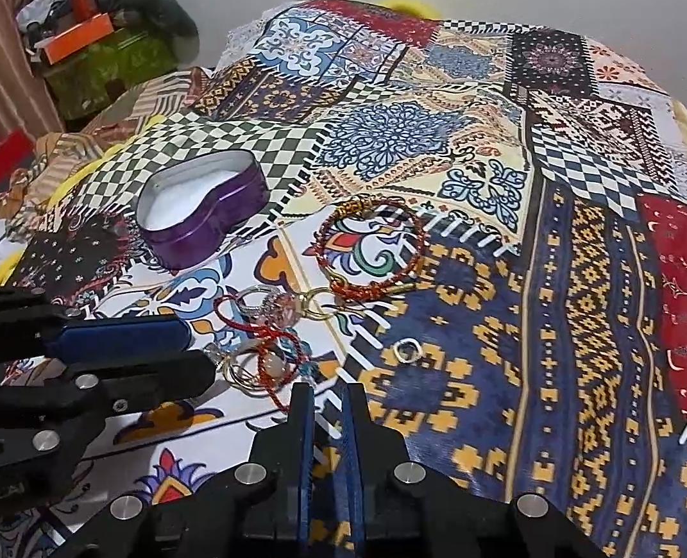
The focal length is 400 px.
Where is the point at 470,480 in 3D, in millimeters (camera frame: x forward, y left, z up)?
(102, -38, -58)

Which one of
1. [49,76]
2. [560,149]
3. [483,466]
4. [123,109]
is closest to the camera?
[483,466]

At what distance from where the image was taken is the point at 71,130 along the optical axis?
144.5 centimetres

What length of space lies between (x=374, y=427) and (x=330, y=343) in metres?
0.061

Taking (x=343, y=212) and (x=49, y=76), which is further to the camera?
(x=49, y=76)

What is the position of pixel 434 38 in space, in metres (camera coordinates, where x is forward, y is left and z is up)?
(0.612, -0.170, 0.438)

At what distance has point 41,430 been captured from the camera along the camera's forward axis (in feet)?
0.243

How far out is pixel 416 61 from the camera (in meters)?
0.552

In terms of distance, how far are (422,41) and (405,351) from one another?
0.644m

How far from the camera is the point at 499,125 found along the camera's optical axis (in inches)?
11.51

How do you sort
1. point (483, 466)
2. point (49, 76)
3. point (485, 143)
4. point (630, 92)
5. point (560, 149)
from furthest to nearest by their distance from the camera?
point (49, 76)
point (630, 92)
point (560, 149)
point (485, 143)
point (483, 466)

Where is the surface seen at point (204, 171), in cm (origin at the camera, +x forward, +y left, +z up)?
(29.1, 10.8, 8.6)

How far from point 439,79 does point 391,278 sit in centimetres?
47.4

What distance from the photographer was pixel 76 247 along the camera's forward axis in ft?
0.900

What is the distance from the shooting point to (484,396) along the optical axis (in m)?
0.127

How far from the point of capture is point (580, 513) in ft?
0.321

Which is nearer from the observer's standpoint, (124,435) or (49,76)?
(124,435)

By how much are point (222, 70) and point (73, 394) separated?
0.601 metres

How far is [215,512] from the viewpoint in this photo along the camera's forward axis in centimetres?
6.3

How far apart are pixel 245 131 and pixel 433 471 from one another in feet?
1.266

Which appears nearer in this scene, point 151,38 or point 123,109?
point 123,109

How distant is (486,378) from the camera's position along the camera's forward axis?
0.133 meters

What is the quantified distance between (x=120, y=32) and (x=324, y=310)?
1.647 m
